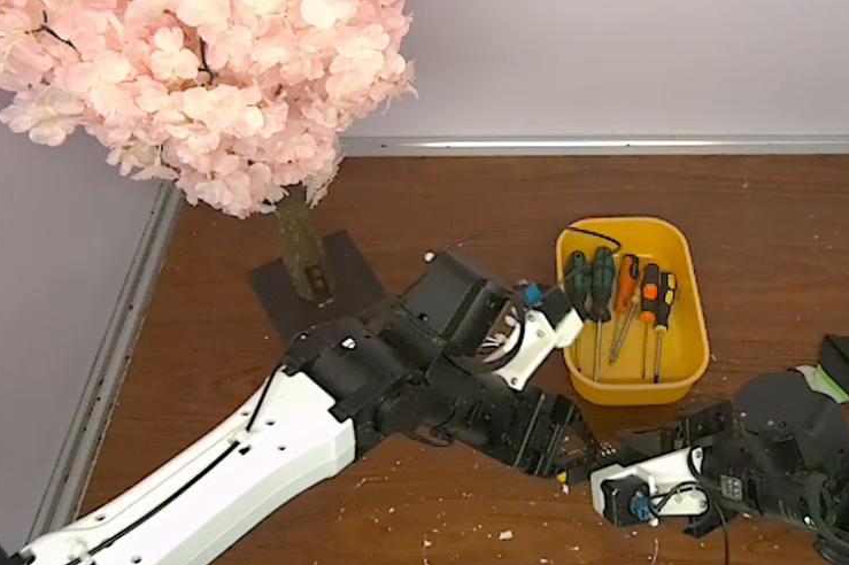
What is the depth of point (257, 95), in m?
0.62
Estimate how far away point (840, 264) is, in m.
1.11
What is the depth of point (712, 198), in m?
1.20
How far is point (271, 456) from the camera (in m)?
0.49
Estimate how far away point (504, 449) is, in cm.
64.9
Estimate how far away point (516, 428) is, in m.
0.65
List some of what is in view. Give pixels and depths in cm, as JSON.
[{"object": "black yellow grip screwdriver", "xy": [668, 283], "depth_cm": 104.1}]
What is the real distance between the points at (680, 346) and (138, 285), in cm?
73.1
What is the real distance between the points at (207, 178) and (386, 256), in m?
0.36
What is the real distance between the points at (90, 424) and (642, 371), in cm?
66.6
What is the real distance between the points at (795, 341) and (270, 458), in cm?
72.3
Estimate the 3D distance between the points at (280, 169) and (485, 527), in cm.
42.8
